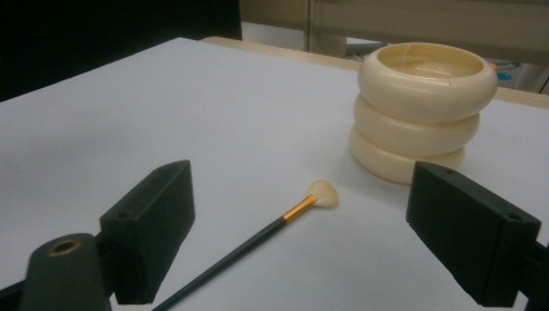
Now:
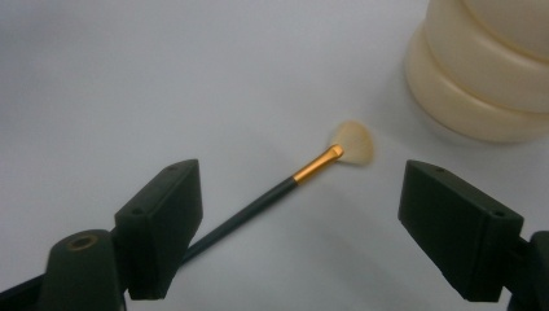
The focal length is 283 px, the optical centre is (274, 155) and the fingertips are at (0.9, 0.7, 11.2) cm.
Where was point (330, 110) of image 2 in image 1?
[304, 176]
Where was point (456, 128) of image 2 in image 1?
[394, 180]
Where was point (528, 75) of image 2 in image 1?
[418, 132]
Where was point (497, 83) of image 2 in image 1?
[404, 140]
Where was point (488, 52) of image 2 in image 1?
[392, 123]
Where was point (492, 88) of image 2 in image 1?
[403, 144]
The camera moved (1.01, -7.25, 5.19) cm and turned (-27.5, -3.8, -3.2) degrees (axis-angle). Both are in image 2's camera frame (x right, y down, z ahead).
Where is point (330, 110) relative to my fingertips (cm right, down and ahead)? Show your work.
Match in image 1: (304, 176)
Lens distortion: small
Without the rotation = (304, 176) rotated by (27.5, 3.8, 3.2) degrees = (330, 35)
Parallax in y = 35 - 110 = -75 px
Pixels from centre = 35 - 155 = -120 px
Depth = (focal length * move down - pixels from centre * move ahead) / parallax = (283 * (-7.25) - (-120) * 5.19) / (-75) = (-2051.75 - (-622.8)) / (-75) = -1428.95 / (-75) = 19.1 cm
Right of the camera = (x - centre x) * depth / focal length = (330 - 274) * 19.1 / 283 = 3.8 cm
Down from the camera = (y - centre y) * depth / focal length = (110 - 155) * 19.1 / 283 = -3.0 cm
From the fingertips = (right, down, depth) - fingertips = (3.8, -3.0, 19.1) - (0.9, 0.7, 11.2) = (2.9, -3.7, 7.9) cm
Between the fingers? no
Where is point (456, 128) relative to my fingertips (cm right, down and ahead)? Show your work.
Match in image 1: (394, 180)
Lens distortion: small
Without the rotation = (394, 180) rotated by (27.5, 3.8, 3.2) degrees = (429, 45)
Parallax in y = 45 - 128 = -83 px
Pixels from centre = 45 - 155 = -110 px
Depth = (focal length * move down - pixels from centre * move ahead) / parallax = (283 * (-7.25) - (-110) * 5.19) / (-83) = (-2051.75 - (-570.9)) / (-83) = -1480.85 / (-83) = 17.8 cm
Right of the camera ≈ 11.6 cm
Down from the camera ≈ -1.7 cm
From the fingertips = (right, down, depth) - fingertips = (11.6, -1.7, 17.8) - (0.9, 0.7, 11.2) = (10.7, -2.4, 6.6) cm
Between the fingers? no
